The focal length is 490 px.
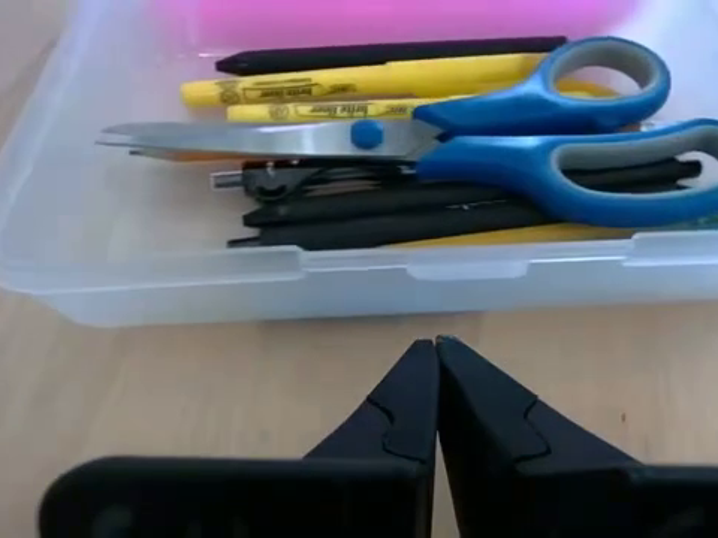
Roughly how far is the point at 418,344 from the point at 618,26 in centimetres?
18.3

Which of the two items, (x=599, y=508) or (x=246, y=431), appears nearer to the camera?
(x=599, y=508)

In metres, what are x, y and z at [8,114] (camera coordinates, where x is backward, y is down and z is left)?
(-0.200, -0.063, 0.143)

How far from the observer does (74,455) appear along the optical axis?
0.13 m

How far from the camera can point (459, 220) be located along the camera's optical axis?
0.14m

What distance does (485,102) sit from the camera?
0.478 ft

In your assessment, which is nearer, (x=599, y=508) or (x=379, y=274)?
(x=599, y=508)

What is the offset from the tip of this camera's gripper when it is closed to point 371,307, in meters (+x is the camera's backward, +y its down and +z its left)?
(-0.029, -0.009, 0.010)

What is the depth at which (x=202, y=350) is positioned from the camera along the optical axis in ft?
0.47

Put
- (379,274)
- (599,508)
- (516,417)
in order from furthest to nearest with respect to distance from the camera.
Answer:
(379,274) → (516,417) → (599,508)

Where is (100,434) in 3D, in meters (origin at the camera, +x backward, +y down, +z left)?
(-0.132, 0.045, 0.070)

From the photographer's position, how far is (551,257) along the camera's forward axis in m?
0.11

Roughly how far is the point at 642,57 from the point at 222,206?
0.483 feet

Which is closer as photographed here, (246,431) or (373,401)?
(373,401)

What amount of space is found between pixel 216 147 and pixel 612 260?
119 mm

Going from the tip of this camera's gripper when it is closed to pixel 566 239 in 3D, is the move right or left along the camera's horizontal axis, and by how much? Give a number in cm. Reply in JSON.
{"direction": "right", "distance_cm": 4.6}

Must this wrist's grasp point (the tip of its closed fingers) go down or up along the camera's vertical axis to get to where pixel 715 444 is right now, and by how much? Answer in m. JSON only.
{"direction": "down", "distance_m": 0.025}

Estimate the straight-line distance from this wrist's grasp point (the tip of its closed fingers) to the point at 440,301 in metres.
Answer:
0.03

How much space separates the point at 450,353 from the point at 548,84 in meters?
0.10

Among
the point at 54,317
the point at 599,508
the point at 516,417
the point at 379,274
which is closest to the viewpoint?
the point at 599,508

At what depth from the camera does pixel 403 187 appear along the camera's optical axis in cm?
14.7

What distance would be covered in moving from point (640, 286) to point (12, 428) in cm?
17.7

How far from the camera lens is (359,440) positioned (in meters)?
0.06

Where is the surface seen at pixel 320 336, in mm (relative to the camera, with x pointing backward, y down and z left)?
(-144, 20, 11)

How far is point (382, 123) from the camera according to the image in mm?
152

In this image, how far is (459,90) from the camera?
17.5 cm
